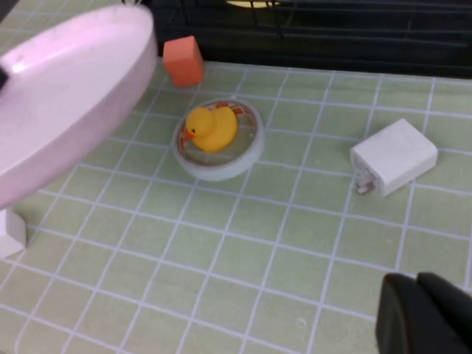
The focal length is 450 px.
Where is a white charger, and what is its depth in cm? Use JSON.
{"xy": [395, 157], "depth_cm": 36.2}
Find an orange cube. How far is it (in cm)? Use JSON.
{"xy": [182, 61], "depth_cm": 46.8}
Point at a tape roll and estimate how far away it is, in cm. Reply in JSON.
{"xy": [221, 172], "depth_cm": 41.4}
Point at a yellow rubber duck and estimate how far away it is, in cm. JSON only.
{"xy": [209, 127], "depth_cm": 41.4}
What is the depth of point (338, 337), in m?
0.328
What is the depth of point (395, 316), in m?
0.102
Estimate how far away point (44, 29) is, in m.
0.631
